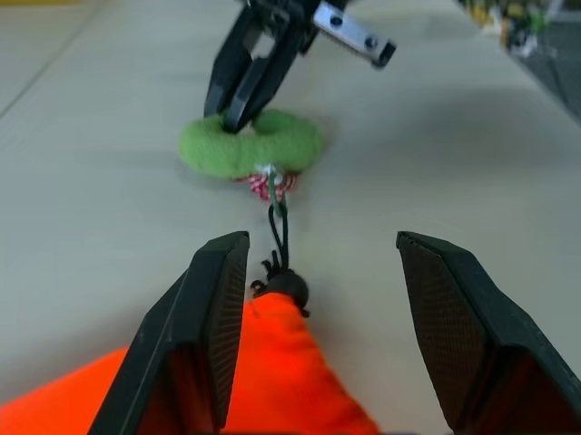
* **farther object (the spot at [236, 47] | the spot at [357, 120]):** the spot at [357, 120]
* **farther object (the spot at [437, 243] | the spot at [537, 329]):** the spot at [437, 243]
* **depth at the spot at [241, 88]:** 19.0 centimeters
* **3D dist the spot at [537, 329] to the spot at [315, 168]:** 15.4 centimeters
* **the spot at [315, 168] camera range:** 20.5 centimeters
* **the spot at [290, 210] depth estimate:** 18.3 centimeters
